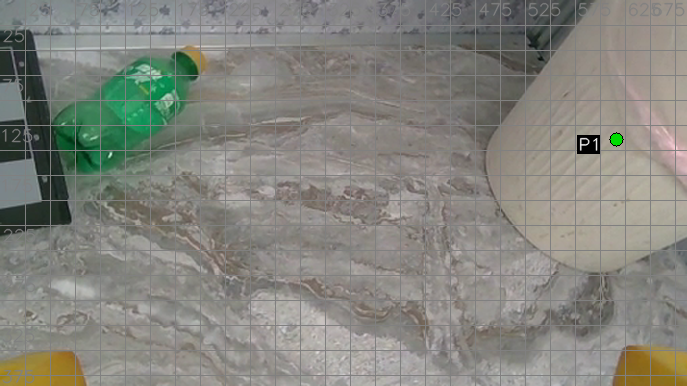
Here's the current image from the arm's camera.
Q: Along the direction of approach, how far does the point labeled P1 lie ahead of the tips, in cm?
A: 36.0 cm along the approach axis.
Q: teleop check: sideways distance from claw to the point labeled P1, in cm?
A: Maybe 23.4 cm to the right.
